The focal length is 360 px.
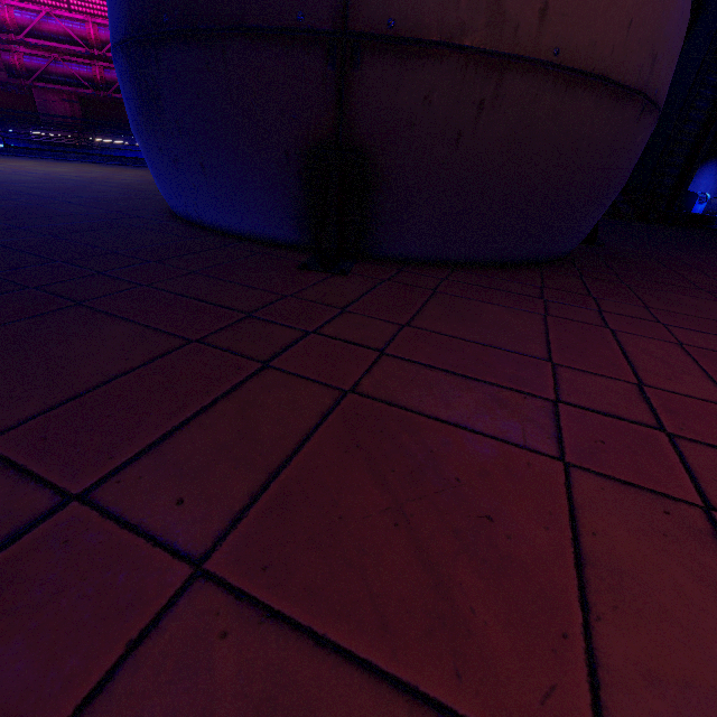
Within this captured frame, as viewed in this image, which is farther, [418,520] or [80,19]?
[80,19]

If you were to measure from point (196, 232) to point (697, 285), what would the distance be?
235 inches

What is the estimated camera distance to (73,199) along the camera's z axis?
5.22 m

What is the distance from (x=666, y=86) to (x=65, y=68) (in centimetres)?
3977

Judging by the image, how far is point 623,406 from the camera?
5.65 ft

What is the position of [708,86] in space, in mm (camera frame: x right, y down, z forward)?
(12367, -9597, 12664)

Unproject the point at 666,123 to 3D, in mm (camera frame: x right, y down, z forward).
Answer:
(11051, -8434, 12883)

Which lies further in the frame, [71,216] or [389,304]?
[71,216]

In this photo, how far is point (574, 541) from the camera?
1039mm

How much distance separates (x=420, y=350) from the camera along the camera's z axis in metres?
2.04

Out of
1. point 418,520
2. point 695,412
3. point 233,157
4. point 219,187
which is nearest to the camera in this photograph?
point 418,520

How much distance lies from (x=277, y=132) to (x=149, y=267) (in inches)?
63.2

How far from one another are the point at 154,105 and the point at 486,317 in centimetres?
394

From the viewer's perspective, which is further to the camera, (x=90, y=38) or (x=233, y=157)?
(x=90, y=38)

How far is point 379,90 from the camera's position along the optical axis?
2.86 metres

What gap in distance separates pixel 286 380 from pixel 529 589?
1.16m

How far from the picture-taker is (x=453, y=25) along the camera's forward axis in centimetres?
265

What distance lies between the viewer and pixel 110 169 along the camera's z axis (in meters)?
10.1

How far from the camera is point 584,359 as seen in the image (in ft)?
7.04

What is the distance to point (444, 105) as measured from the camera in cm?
291

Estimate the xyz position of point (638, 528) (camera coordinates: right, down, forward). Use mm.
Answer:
(860, 522, 1104)

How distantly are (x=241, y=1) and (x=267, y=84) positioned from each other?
0.54 meters

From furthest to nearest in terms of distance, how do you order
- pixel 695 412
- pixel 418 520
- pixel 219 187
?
pixel 219 187 → pixel 695 412 → pixel 418 520
